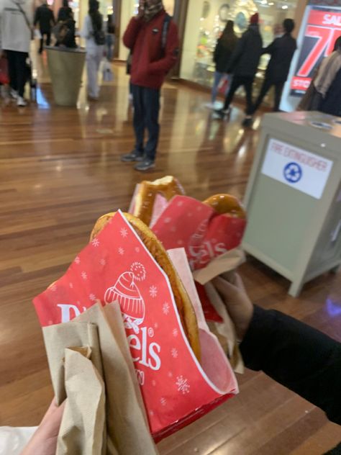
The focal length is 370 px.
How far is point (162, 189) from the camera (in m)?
0.662
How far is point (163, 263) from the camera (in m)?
0.480
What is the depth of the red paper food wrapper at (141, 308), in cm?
49.1
